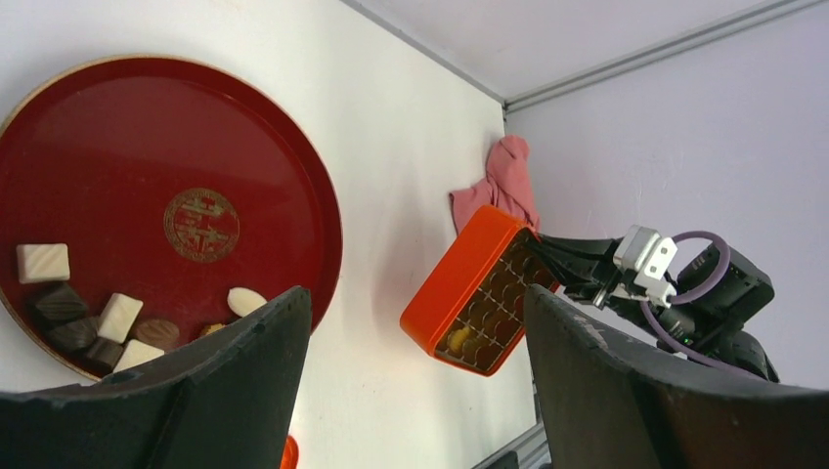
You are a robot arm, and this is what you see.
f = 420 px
- Which border of the image, left or right, is nearer to the white square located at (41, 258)?
- Left.
- Which image direction, right or left, takes a centred tool away from the white square?
- Right.
- Would turning the camera to the right make the red plate located at (162, 170) drift toward the edge of the frame?
- Yes.
